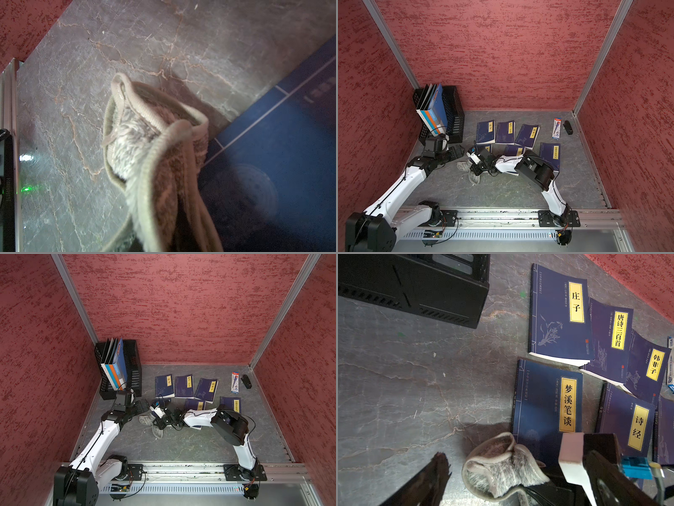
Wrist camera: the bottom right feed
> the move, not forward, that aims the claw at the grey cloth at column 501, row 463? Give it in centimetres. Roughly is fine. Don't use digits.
Left: two centimetres and down: eight centimetres
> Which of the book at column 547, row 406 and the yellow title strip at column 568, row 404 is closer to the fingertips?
The book
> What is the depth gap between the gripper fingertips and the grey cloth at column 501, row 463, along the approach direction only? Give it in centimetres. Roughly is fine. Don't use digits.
Five centimetres
